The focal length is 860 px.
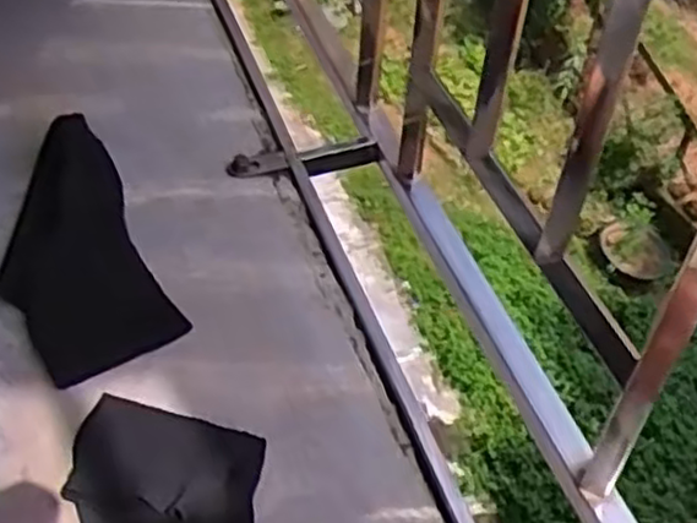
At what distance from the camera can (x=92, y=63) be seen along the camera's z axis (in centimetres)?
80.2

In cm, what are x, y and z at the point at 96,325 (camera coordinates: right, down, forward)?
(-17.0, 4.3, 58.4)

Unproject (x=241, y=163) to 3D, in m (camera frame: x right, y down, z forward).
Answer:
(-0.088, -0.081, 0.710)

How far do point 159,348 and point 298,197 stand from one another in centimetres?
18.7

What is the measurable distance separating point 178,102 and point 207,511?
1.306 ft

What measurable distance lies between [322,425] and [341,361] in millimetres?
53

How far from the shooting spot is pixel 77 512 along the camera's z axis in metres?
0.502

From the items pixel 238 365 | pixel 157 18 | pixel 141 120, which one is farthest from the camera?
pixel 157 18

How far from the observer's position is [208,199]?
68.9 centimetres

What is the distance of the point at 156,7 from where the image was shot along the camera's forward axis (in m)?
0.851

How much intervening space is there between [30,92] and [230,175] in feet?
0.636

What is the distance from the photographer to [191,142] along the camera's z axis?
730mm

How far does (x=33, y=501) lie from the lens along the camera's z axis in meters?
0.500

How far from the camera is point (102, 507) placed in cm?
48.8

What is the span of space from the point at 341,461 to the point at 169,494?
4.18 inches

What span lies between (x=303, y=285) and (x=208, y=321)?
0.075 metres

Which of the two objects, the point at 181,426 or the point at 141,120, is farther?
the point at 141,120

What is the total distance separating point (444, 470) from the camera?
1.767ft

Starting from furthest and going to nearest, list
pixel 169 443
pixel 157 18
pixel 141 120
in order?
pixel 157 18, pixel 141 120, pixel 169 443

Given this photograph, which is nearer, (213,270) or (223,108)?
(213,270)

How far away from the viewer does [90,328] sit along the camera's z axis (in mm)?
583

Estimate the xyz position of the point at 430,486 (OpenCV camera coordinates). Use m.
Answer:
(0.051, 0.141, 0.533)

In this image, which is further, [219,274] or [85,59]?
[85,59]
